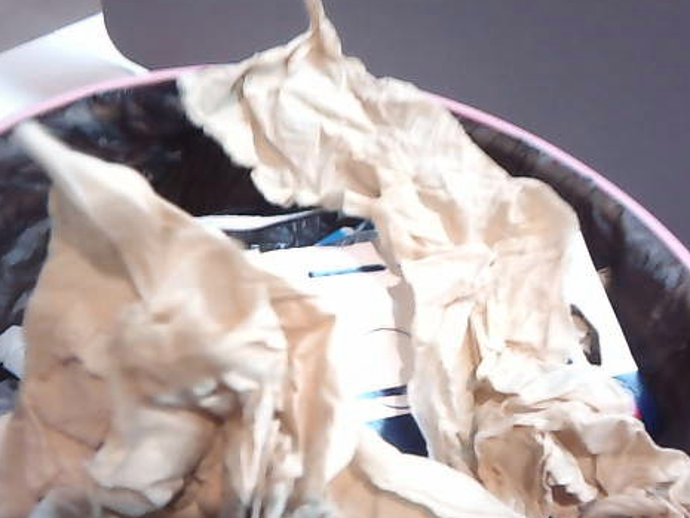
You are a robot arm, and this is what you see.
**Question:** From the camera, how far is the spot at pixel (x=61, y=43)?
A. 47 centimeters B. 29 centimeters C. 77 centimeters D. 125 centimeters
**Answer:** C

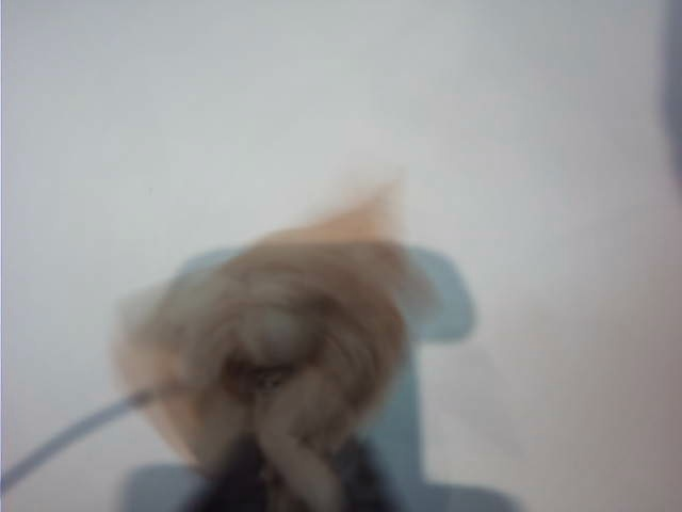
**Question:** From the camera, how far is the spot at pixel (x=638, y=107)?
A. 23 centimeters B. 15 centimeters C. 36 centimeters
**Answer:** B

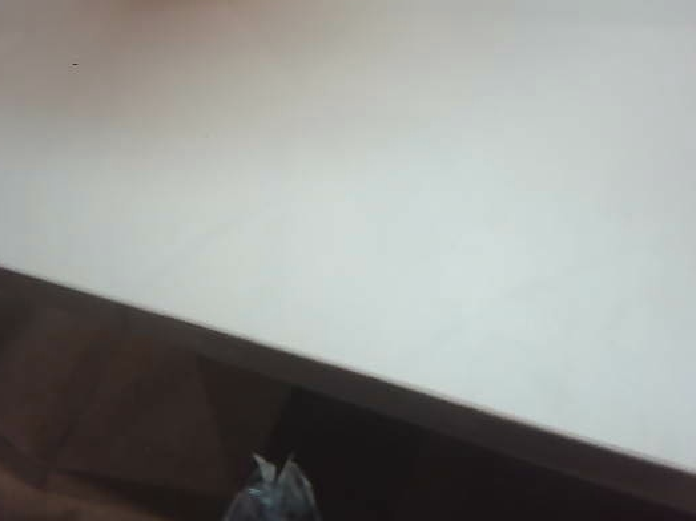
**Question:** From the camera, how far is the spot at pixel (x=461, y=299)?
A. 12 centimeters B. 21 centimeters
**Answer:** B

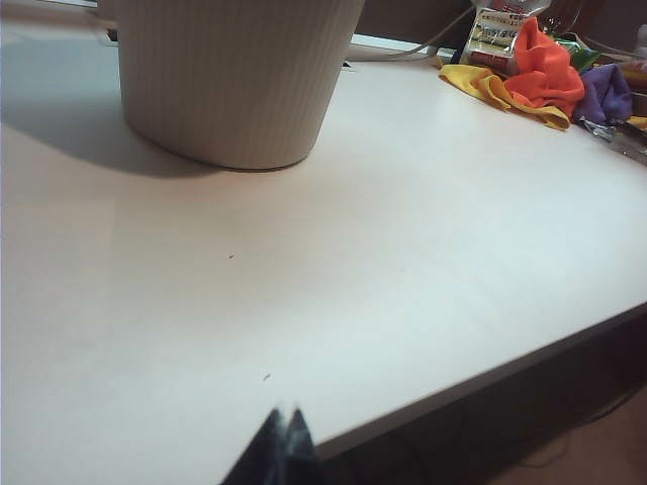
**Question:** From the camera, how far is the spot at pixel (x=558, y=189)?
A. 113 centimeters B. 59 centimeters
**Answer:** B

